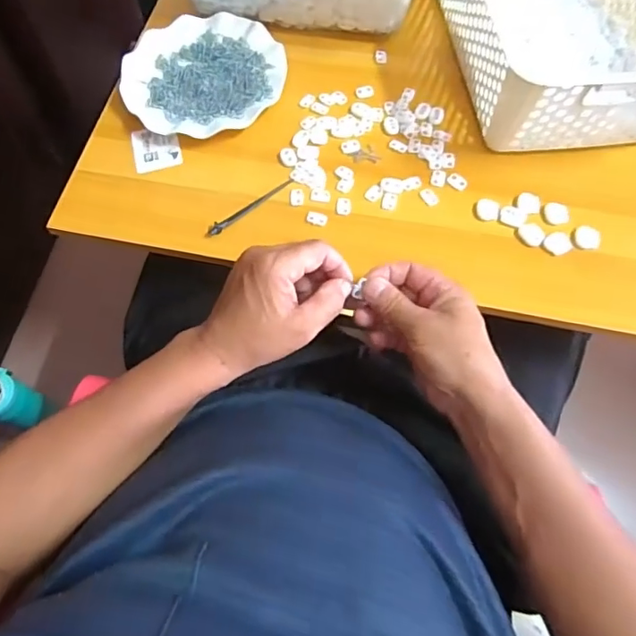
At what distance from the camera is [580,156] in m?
0.544

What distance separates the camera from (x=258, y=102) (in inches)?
20.77

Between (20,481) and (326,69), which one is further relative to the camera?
(326,69)

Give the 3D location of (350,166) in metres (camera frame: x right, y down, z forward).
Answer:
(0.032, -0.159, 0.525)

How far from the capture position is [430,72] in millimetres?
579

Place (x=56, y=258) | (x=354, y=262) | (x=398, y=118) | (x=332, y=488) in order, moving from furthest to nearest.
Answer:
(x=56, y=258) > (x=398, y=118) > (x=354, y=262) > (x=332, y=488)

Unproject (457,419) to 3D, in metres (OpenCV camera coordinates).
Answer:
(0.098, 0.070, 0.402)

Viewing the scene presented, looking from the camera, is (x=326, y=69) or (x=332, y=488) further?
(x=326, y=69)

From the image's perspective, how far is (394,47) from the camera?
595 mm

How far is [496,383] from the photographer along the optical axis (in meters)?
0.385

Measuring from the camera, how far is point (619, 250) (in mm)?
493

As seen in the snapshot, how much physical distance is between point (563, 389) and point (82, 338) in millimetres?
815

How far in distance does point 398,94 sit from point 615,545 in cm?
44.8

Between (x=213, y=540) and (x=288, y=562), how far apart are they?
0.133 feet

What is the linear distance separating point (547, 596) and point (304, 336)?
224 mm

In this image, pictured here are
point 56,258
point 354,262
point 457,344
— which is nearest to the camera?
point 457,344

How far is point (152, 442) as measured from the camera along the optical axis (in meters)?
0.383

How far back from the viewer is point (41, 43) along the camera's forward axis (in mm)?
768

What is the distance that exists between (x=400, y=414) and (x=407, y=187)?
0.220 m

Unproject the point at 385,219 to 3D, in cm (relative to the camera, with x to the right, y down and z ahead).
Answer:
(6.3, -9.9, 50.5)

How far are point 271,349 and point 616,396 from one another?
86.7cm

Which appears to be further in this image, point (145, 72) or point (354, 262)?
point (145, 72)

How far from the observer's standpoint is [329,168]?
1.712ft
